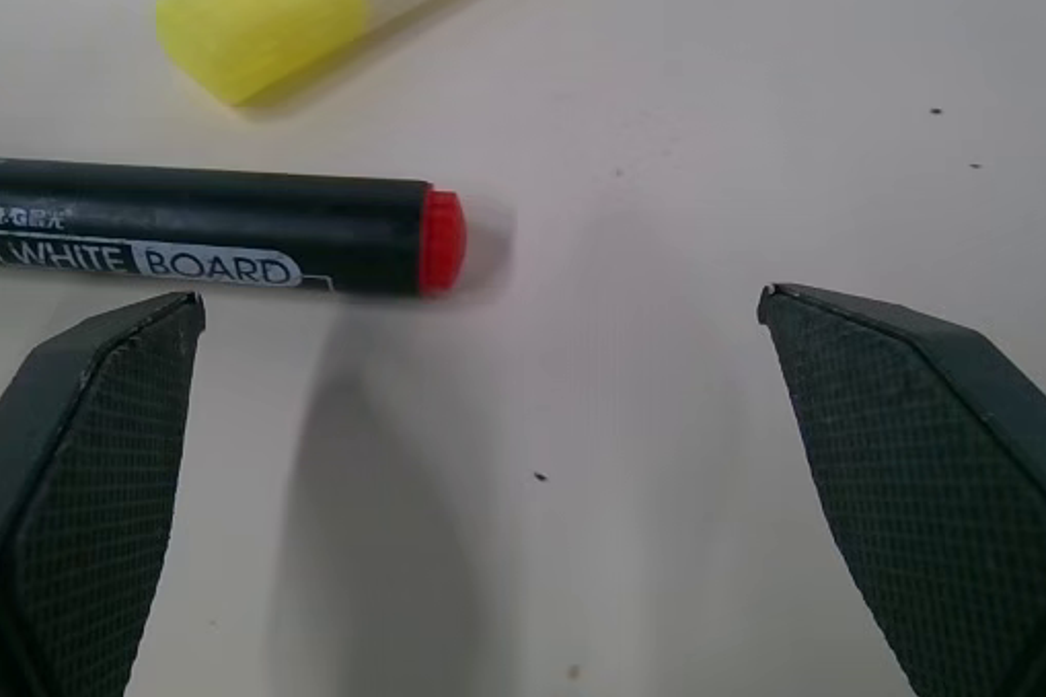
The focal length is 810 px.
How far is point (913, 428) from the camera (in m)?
0.072
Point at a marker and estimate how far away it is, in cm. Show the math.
Position in the image: (153, 225)
Opposite edges: (110, 274), (116, 165)
Size in the image = sqrt((116 - 110)^2 + (274 - 165)^2) = 109 px
True size: about 1.7 cm
Depth = focal length * true size / size in the image = 810 * 1.7 / 109 = 12.6 cm
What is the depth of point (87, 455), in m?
0.067
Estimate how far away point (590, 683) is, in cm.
9.7
